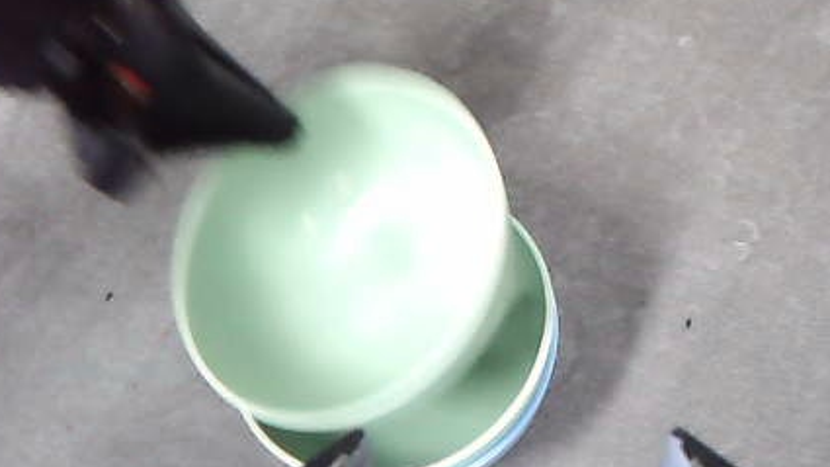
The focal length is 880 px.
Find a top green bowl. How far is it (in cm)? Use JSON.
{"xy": [340, 251], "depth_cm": 36.4}
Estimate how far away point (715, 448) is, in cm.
38.5
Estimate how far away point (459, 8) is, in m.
0.52
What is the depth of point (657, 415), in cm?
39.6
